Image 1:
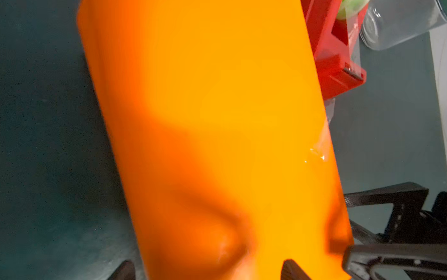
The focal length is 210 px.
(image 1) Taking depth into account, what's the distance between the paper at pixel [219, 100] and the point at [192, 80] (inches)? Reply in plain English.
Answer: The distance of the paper at pixel [219, 100] from the point at [192, 80] is about 0.6 inches.
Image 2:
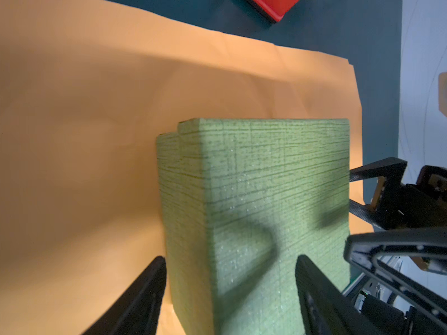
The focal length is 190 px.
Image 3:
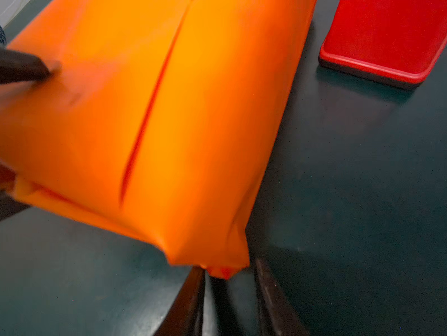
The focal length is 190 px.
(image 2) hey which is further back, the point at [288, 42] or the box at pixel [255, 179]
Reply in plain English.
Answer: Comparing how far the point at [288, 42] and the box at pixel [255, 179] are from the camera, the farther is the point at [288, 42].
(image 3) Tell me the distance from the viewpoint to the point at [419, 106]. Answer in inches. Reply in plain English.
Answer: The distance from the camera to the point at [419, 106] is 4.1 inches.
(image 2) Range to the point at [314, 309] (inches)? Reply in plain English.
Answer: Seen from the camera, the point at [314, 309] lies at a depth of 2.7 inches.
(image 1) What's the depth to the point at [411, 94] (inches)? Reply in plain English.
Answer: Looking through the camera, the point at [411, 94] is about 17.9 inches away.
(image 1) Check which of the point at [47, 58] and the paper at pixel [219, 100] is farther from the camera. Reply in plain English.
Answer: Of the point at [47, 58] and the paper at pixel [219, 100], the camera is farther from the point at [47, 58].
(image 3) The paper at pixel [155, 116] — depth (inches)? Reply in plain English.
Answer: The camera depth at the paper at pixel [155, 116] is 2.2 inches.
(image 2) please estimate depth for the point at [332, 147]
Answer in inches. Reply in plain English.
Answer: The camera depth at the point at [332, 147] is 5.1 inches.
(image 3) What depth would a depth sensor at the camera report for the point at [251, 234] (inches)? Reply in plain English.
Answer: Measured from the camera, the point at [251, 234] is 4.2 inches away.
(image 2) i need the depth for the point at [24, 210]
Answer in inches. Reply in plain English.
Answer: The point at [24, 210] has a depth from the camera of 3.9 inches.
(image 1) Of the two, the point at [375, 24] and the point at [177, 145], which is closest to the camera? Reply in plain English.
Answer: The nearer to the camera, of the point at [375, 24] and the point at [177, 145], is the point at [177, 145].
